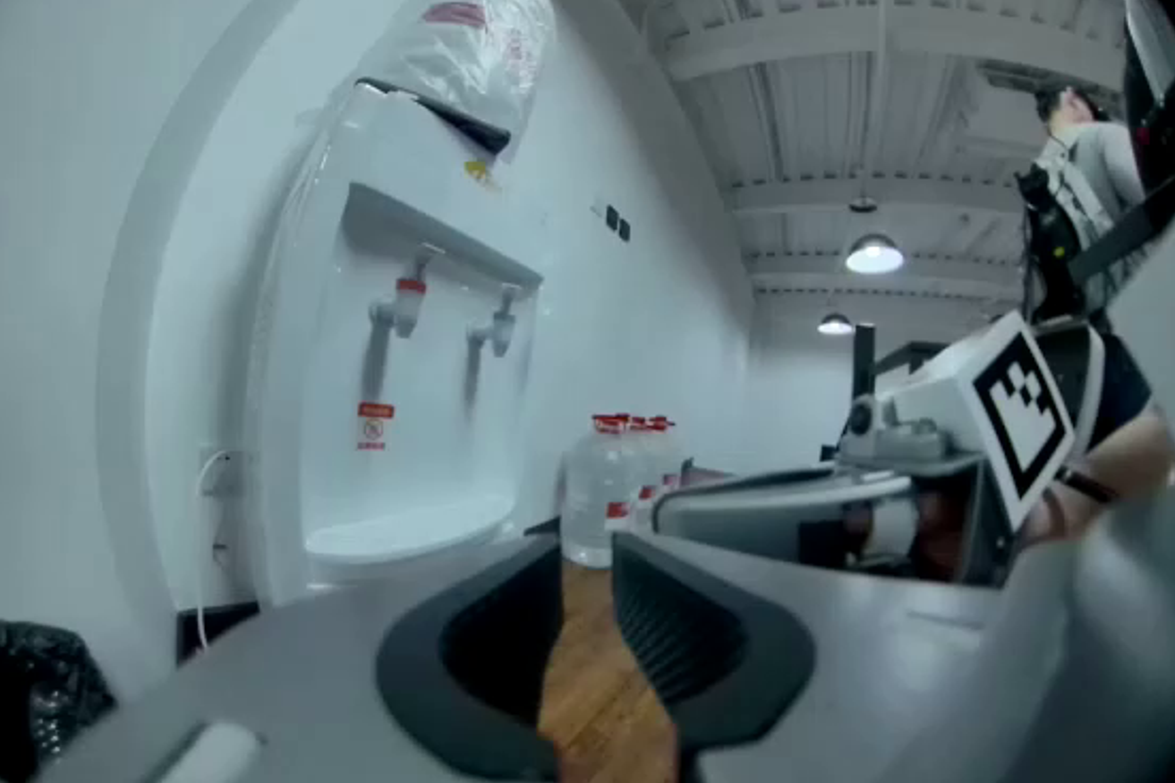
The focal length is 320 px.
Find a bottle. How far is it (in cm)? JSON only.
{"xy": [603, 479], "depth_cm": 97.1}
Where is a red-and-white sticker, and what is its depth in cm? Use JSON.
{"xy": [375, 415], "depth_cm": 25.9}
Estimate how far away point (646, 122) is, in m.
1.43
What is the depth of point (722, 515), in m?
0.11
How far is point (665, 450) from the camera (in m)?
1.23
